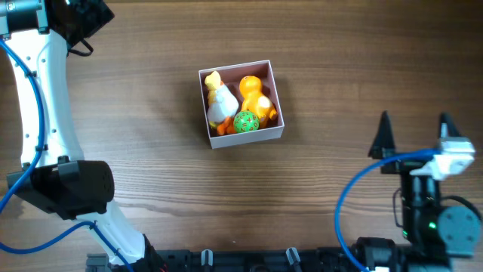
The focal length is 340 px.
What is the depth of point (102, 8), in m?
0.647
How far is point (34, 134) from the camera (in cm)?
43.5
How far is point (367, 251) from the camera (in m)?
0.691
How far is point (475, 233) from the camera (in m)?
0.443
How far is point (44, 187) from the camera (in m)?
0.489
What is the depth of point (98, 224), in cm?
55.0
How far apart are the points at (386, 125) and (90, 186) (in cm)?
45.4
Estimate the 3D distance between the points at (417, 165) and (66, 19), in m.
0.565
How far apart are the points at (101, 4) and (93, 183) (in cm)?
36.5
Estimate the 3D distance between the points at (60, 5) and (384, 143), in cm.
52.0
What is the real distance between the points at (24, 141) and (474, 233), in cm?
58.7
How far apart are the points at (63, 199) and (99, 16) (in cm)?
34.1
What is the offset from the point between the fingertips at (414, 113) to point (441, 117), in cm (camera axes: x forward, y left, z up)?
0.5, -4.7, -0.6
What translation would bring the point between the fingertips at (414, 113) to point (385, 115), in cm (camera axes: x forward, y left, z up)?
-0.8, 5.3, -0.3
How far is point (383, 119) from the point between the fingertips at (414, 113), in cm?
5.5
